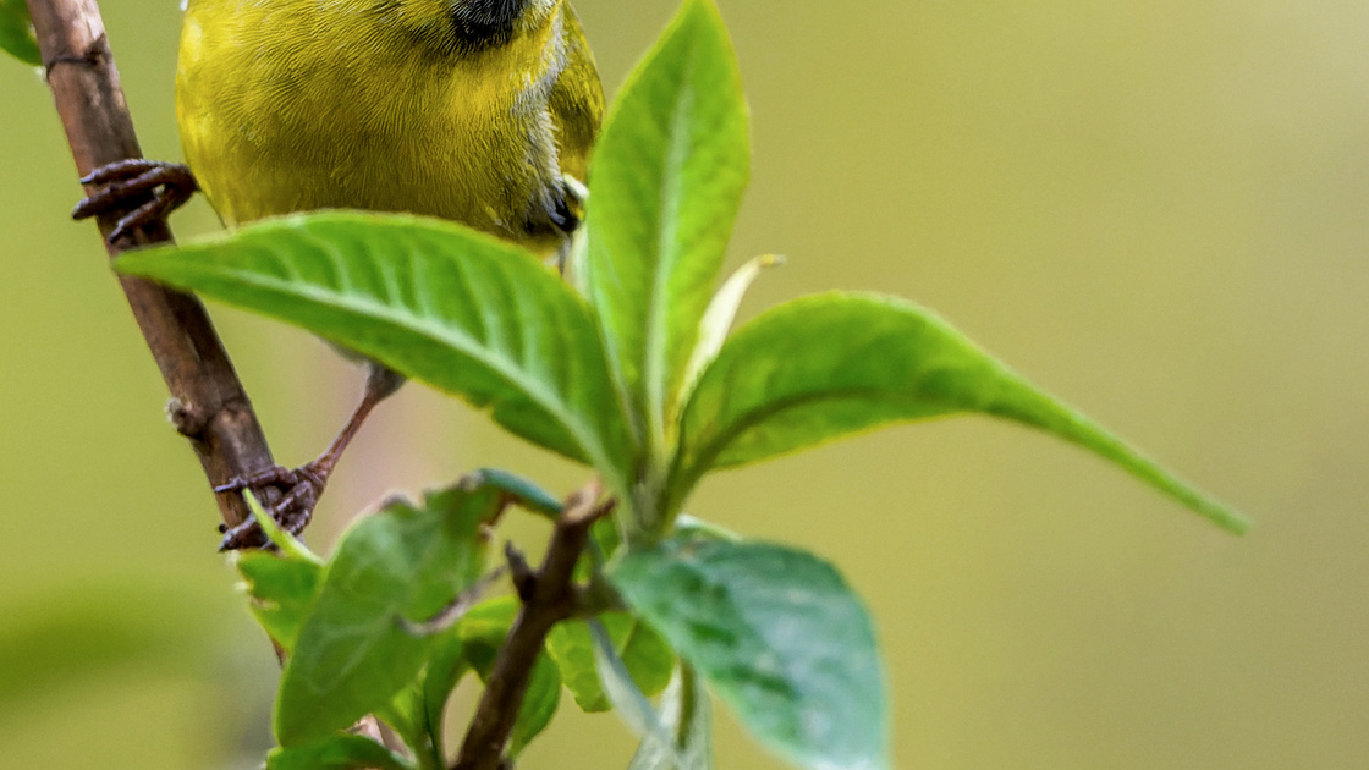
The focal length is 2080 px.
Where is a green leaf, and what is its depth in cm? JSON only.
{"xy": [874, 388], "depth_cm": 17.4}
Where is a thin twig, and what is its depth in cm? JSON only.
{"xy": [496, 713], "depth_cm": 17.8}
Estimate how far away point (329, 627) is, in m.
0.176
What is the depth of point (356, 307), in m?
0.173
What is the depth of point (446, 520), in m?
0.178
